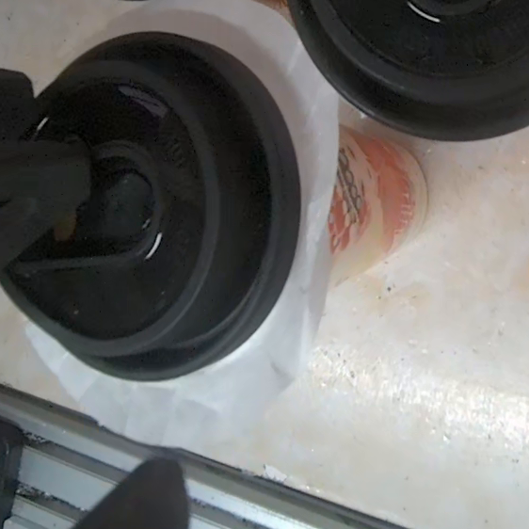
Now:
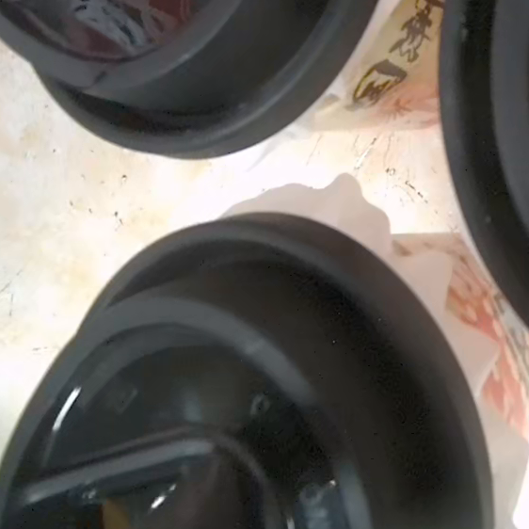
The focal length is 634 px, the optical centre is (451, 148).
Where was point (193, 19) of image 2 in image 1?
out of view
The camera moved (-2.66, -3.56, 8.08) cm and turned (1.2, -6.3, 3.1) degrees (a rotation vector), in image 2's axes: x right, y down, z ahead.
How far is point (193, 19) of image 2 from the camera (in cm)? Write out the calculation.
Match in image 1: out of view, so can't triangulate
Depth ~ 10.4 cm
